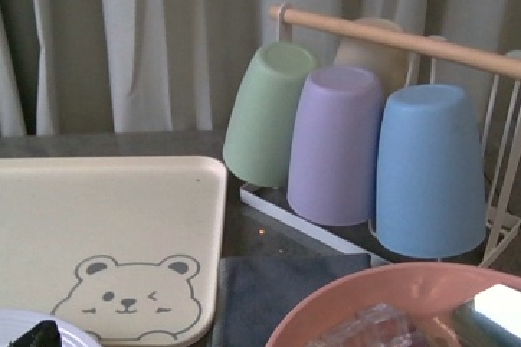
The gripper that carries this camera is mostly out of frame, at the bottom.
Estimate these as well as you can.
(1) Please say distance from gripper finger tip until the grey cloth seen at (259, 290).
A: 58.7 centimeters
B: 103.0 centimeters
C: 180.8 centimeters
D: 33.4 centimeters
Solution: D
